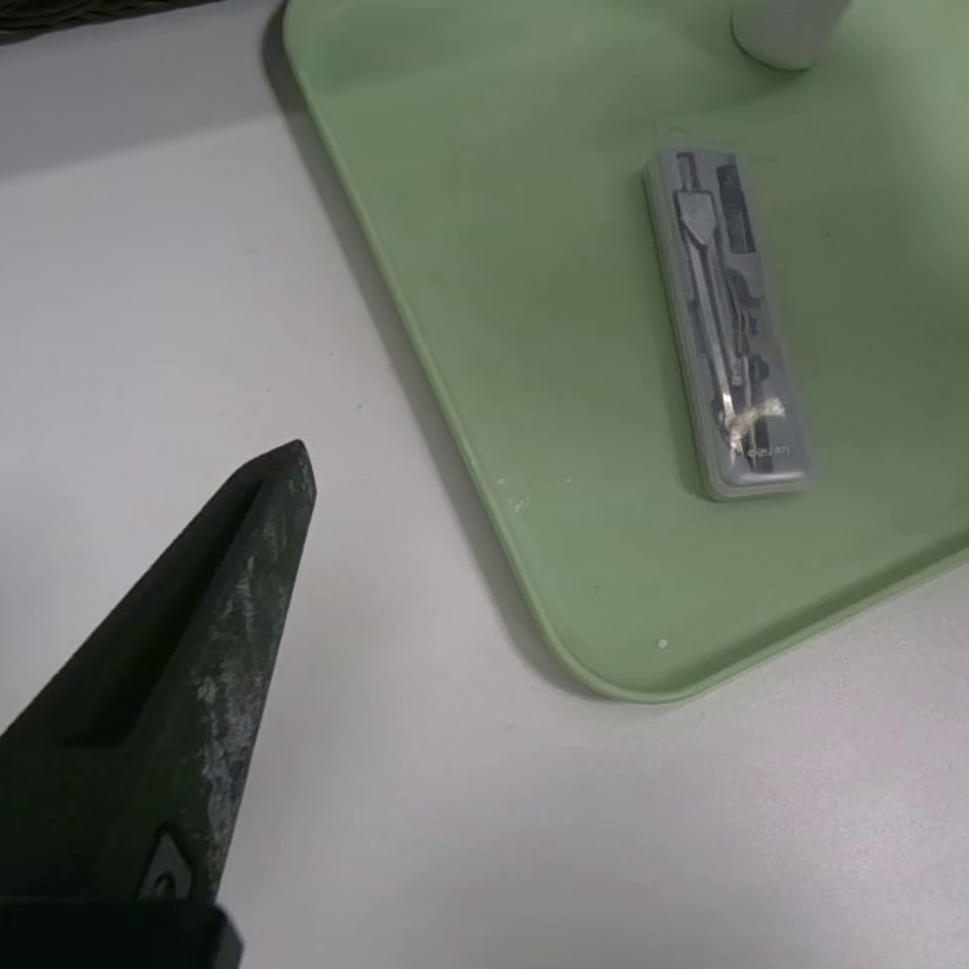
Operator: Would you mind estimating how wide the case at (728, 319) is?
Robot: 3 cm or so.
Operator: How far back from the lens is the case at (728, 319)?
Robot: Depth: 29 cm.
